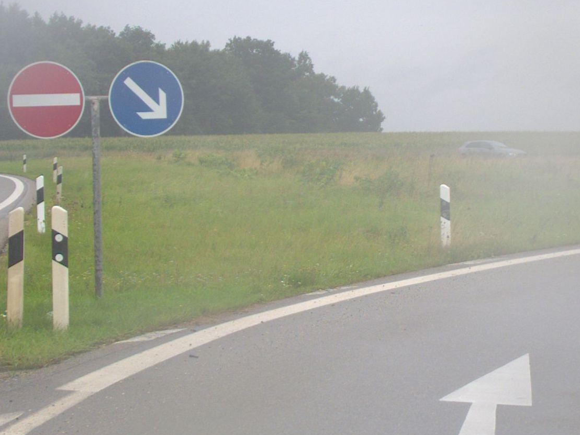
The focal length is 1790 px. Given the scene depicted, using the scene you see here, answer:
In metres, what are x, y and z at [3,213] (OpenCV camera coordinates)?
(-2.75, -0.03, 17.34)

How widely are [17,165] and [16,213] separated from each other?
47 centimetres

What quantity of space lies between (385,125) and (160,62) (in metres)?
2.30

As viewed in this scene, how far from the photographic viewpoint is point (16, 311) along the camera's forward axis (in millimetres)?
17397

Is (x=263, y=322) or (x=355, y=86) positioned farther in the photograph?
(x=355, y=86)

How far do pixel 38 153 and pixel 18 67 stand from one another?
0.88 m

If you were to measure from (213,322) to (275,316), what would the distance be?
0.96 metres

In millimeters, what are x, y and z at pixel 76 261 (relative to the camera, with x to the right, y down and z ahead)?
(-1737, 359, 14644)

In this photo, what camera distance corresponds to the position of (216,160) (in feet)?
57.7

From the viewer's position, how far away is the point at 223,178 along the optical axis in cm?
1761

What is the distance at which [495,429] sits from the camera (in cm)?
1032

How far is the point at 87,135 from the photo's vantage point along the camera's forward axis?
1750 cm

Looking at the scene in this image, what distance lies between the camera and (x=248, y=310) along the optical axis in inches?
683

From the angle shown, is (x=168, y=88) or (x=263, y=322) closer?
(x=263, y=322)

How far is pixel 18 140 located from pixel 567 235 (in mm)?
12786

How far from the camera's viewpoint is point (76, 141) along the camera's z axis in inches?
690

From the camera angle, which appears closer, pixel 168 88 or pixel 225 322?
pixel 225 322

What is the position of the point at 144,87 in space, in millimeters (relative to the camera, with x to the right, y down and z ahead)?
(-1426, -1263, 17586)

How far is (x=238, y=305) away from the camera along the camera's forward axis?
17.0 m

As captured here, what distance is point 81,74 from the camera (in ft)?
57.2

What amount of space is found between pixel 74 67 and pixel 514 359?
589 cm
